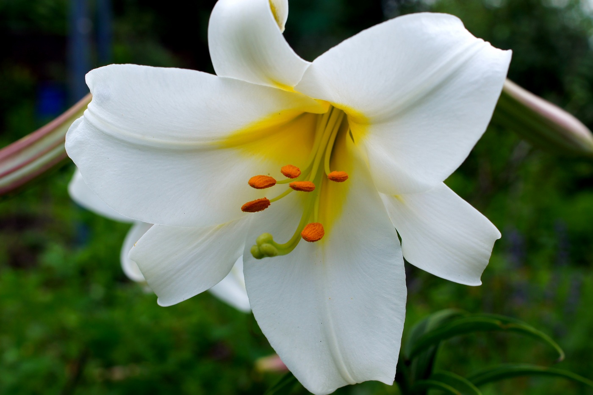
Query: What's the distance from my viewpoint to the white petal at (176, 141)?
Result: roughly 26.0 cm
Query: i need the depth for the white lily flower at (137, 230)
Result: roughly 35.7 cm
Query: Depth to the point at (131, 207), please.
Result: roughly 25.8 cm
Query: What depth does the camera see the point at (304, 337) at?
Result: roughly 25.7 cm
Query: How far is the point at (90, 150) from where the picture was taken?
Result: roughly 25.3 cm
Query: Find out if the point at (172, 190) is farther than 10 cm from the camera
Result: yes
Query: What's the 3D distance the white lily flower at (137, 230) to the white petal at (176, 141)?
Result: roughly 11.0 cm
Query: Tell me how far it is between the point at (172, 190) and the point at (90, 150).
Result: roughly 3.1 cm
